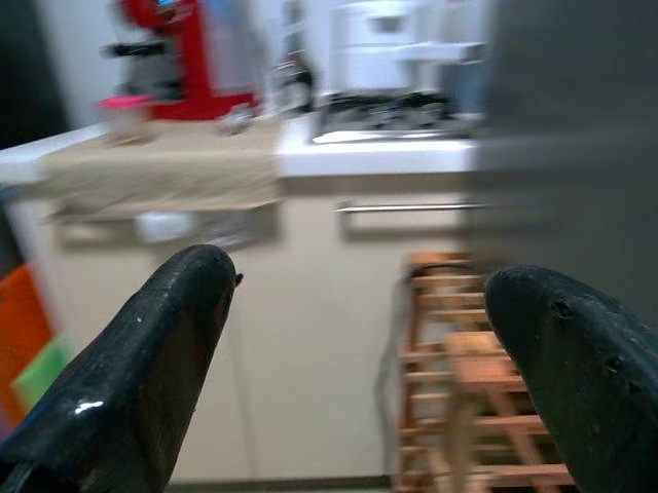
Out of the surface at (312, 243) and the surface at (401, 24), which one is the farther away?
the surface at (401, 24)
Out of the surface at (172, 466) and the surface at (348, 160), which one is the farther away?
the surface at (348, 160)
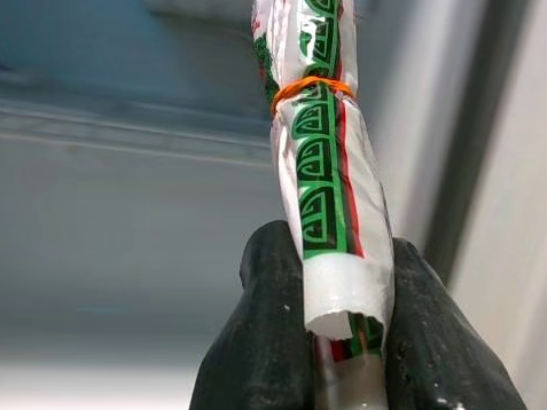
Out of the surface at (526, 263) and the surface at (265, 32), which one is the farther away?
the surface at (526, 263)
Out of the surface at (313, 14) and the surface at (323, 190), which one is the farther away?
the surface at (313, 14)
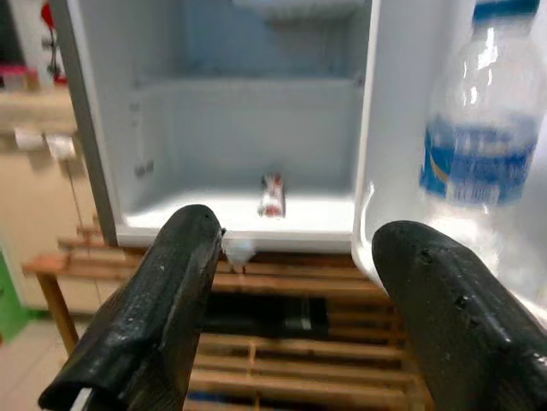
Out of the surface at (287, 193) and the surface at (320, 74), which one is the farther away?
the surface at (320, 74)
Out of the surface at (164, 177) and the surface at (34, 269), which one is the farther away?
the surface at (164, 177)
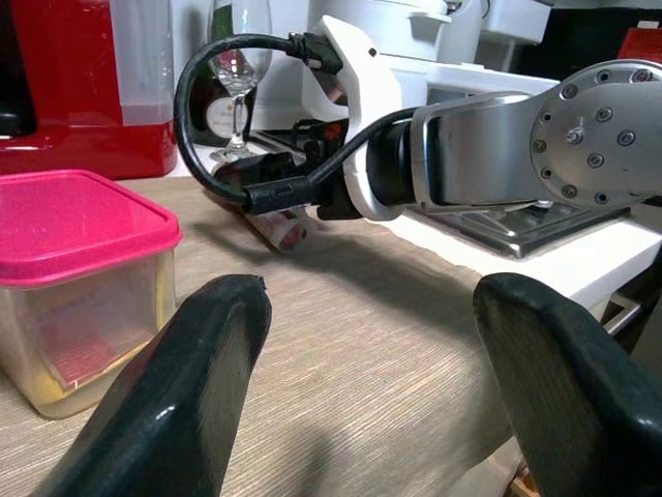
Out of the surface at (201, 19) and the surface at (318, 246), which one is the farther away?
the surface at (201, 19)
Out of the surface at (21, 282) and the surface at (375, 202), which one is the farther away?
the surface at (375, 202)
